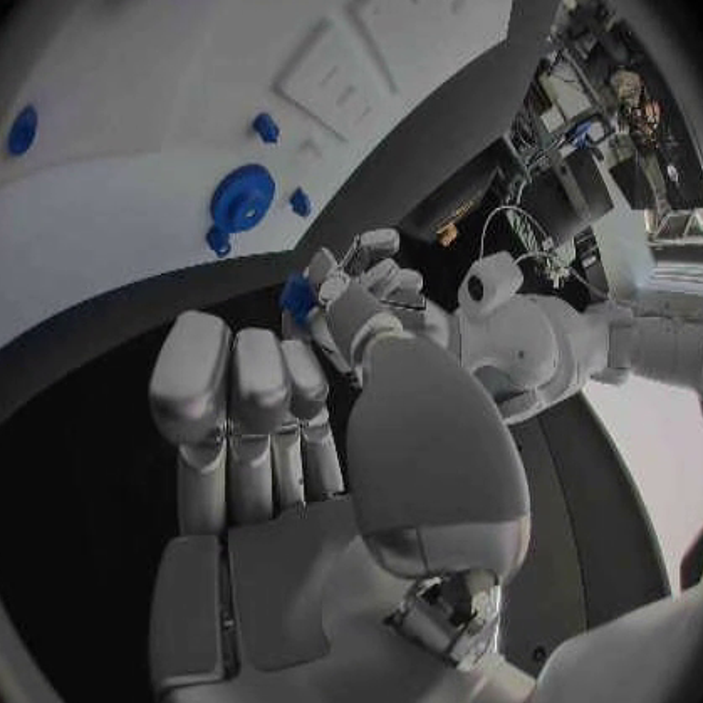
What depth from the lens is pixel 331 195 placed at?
0.28 meters

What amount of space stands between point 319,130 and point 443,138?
0.938 ft

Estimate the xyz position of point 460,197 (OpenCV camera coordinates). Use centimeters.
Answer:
(64.4, -73.3, 114.7)

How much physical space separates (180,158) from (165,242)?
0.07 m

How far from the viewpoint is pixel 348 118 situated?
169mm

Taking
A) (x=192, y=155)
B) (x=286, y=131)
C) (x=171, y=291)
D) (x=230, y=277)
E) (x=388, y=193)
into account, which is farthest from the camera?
(x=388, y=193)

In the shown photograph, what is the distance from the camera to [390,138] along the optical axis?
0.818 ft

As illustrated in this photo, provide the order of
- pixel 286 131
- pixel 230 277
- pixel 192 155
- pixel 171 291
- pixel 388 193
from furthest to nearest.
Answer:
pixel 388 193 → pixel 230 277 → pixel 171 291 → pixel 286 131 → pixel 192 155

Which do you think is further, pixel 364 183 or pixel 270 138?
pixel 364 183

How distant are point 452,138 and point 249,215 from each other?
1.294ft

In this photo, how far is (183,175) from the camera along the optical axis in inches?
4.47

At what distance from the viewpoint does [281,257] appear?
13.95 inches

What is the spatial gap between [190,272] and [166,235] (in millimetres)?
72

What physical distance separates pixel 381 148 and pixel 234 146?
208mm

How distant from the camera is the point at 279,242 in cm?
29.5

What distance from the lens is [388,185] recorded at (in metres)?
0.38

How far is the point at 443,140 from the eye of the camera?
0.33 meters

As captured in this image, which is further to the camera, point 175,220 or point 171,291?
point 171,291

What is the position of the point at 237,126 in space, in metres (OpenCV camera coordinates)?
(-0.076, -0.124, 0.115)

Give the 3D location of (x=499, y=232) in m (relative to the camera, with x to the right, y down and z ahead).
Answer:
(1.700, -1.113, 2.184)

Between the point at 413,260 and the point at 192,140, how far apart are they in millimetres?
2708

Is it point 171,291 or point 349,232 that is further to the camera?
point 349,232

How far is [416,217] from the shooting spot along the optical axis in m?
1.30
